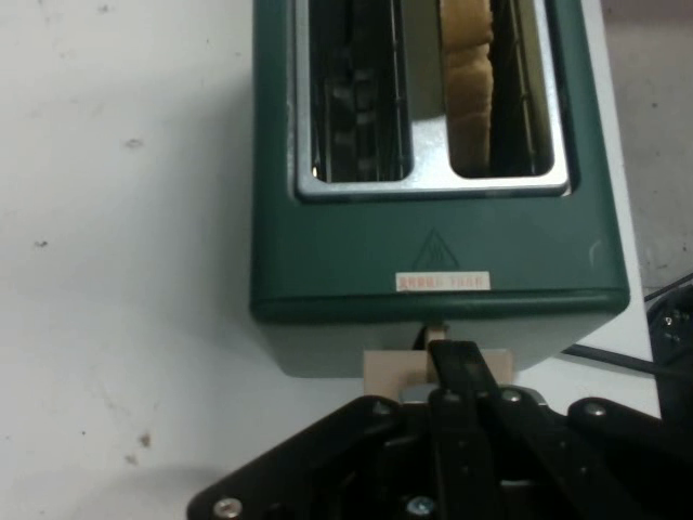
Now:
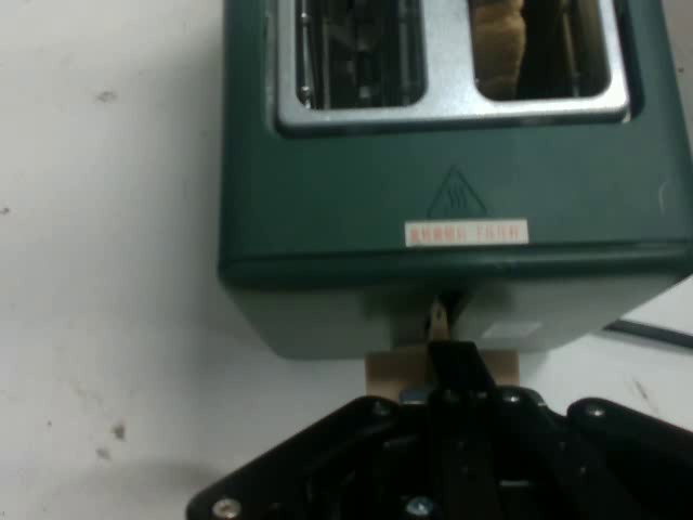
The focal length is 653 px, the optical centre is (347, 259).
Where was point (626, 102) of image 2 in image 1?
[567, 179]
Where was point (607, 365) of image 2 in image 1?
[569, 384]
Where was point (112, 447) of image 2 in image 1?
[138, 454]
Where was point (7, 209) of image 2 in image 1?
[45, 242]
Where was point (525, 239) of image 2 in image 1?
[487, 287]
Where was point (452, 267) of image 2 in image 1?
[431, 307]
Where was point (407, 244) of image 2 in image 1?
[397, 289]
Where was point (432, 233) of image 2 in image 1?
[416, 281]
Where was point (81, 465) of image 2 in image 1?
[111, 469]
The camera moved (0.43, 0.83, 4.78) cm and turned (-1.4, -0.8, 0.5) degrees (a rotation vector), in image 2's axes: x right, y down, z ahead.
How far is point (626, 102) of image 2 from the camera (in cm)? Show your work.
In image 1: (567, 179)
Lens distortion: small
With the camera's turn undone = (567, 179) rotated by (1.4, 0.8, -0.5) degrees = (577, 160)
Disparity in y = 160 - 102 = 58 px
Pixels from centre = 160 - 259 = -99 px
Depth = (focal length × move down - pixels from centre × move ahead) / disparity = (653 × 0.83 - (-99) × 4.78) / 58 = (541.99 - (-473.22)) / 58 = 1015.21 / 58 = 17.5 cm
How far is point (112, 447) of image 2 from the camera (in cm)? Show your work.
In image 1: (138, 454)
Lens distortion: small
With the camera's turn undone = (138, 454) rotated by (1.4, 0.8, -0.5) degrees = (151, 438)
Disparity in x = 151 - 112 = 39 px
Pixels from centre = 151 - 347 = -196 px
Depth = (focal length × move right - pixels from centre × move ahead) / disparity = (653 × 0.43 - (-196) × 4.78) / 39 = (280.79 - (-936.88)) / 39 = 1217.67 / 39 = 31.2 cm
